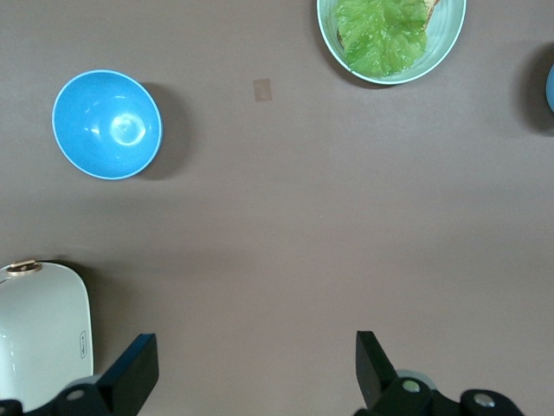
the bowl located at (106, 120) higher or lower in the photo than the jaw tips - higher
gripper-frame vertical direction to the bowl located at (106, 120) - up
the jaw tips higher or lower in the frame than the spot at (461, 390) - higher
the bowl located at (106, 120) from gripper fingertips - 41.8 cm
